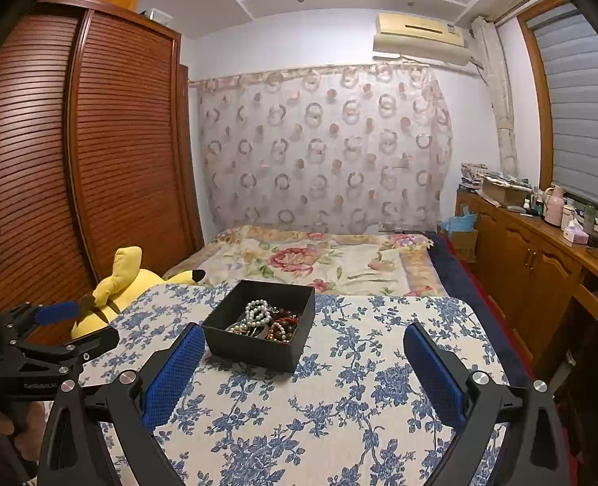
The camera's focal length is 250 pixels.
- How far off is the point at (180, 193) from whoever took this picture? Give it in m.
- ~1.322 m
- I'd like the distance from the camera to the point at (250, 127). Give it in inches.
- ~80.3 in
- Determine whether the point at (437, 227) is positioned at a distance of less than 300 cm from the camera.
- Yes
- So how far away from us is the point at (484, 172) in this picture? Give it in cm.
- ~150.9 cm
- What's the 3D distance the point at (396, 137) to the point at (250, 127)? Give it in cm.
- ~128.8 cm
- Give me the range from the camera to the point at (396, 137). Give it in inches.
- ~73.0 in
